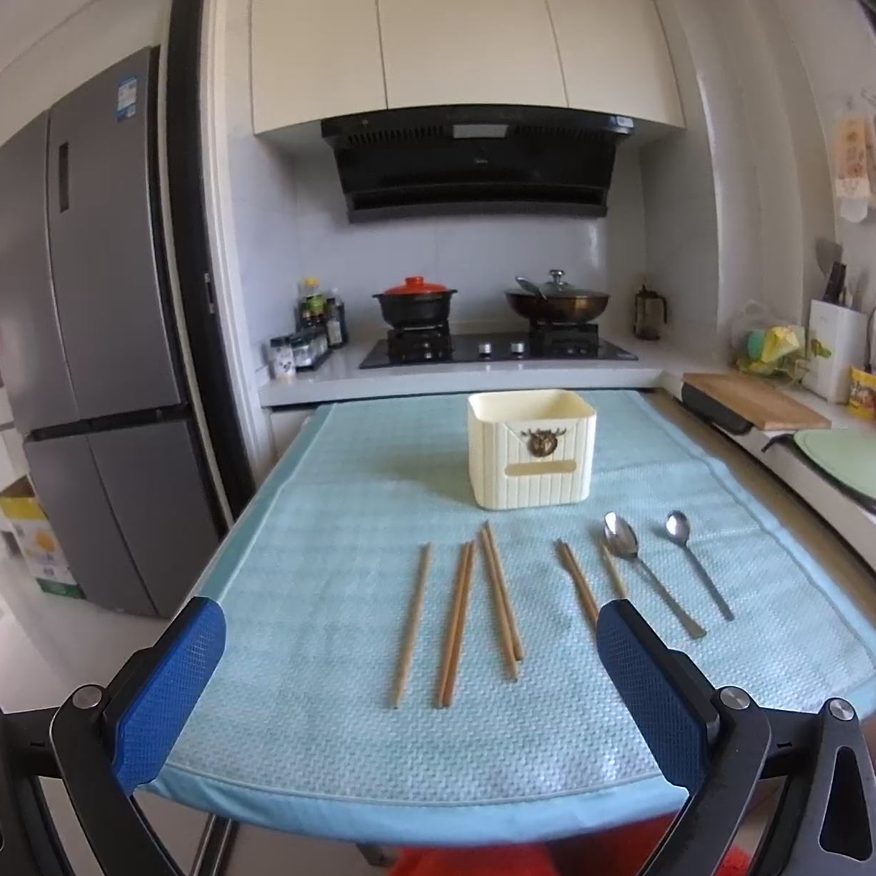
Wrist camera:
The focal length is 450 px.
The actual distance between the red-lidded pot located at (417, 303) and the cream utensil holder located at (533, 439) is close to seventy-nine centimetres.
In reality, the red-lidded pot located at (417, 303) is twenty centimetres wide.
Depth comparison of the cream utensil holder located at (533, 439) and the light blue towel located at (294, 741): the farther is the cream utensil holder.
